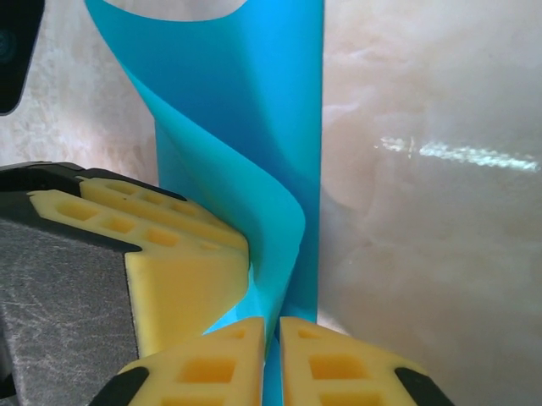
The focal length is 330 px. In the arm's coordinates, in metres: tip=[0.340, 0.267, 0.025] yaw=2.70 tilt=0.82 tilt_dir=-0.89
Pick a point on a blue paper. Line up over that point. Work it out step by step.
Blue paper: pixel (229, 85)
Going straight down, the gripper lands at: (306, 315)
Error right in the image ≈ -0.028 m
Error up in the image ≈ 0.073 m
Image right, in the arm's axes = (cos(yaw), sin(yaw)) = (cos(2.70), sin(2.70)) = (-0.904, 0.427)
Image up, in the arm's axes = (-sin(yaw), cos(yaw)) = (-0.427, -0.904)
Move = error right × image right + error up × image up = -0.028 × (-0.904, 0.427) + 0.073 × (-0.427, -0.904) = (-0.006, -0.078) m
New position = tip + move = (0.340, 0.267) + (-0.006, -0.078) = (0.334, 0.189) m
Distance to move = √((-0.006)² + (-0.078)²) = 0.078 m
Lined up already (within 0.02 m)? 0.078 ≥ 0.02, so no
